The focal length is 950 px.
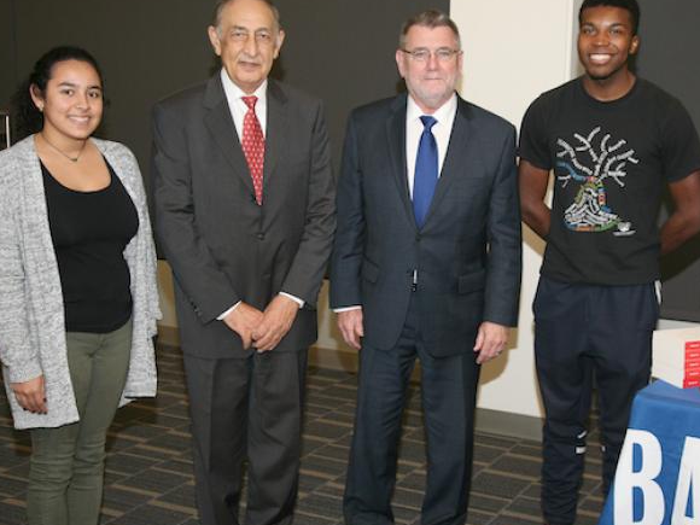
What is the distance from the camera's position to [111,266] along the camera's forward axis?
9.31 ft

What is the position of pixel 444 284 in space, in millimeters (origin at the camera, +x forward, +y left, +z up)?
(3131, -311, -71)

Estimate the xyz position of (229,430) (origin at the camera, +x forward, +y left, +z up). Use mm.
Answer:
(3206, 402, -562)

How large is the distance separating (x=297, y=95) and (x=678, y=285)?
8.78ft

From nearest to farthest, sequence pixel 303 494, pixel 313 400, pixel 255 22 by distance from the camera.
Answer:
pixel 255 22
pixel 303 494
pixel 313 400

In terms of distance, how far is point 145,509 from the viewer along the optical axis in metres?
3.79

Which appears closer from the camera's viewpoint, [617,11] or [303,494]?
[617,11]

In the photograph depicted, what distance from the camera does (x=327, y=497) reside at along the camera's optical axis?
3.93m

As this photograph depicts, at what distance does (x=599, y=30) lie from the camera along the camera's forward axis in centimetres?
307

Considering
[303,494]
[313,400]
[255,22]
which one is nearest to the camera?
[255,22]

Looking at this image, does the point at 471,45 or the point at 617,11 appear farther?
the point at 471,45

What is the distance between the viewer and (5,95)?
655cm

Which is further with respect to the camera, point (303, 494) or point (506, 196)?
point (303, 494)

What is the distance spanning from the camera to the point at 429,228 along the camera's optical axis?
3.08 meters

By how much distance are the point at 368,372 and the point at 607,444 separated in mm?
843

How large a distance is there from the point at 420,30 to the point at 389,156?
41 cm

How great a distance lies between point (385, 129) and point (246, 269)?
656 mm

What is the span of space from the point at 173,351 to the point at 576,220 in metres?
3.72

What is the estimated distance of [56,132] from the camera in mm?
2777

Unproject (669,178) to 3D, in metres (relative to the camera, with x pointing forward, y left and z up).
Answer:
(3.14, -1.05, 0.28)

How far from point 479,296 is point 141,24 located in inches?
143

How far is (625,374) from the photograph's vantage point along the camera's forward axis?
311 cm

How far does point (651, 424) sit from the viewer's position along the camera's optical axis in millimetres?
2604
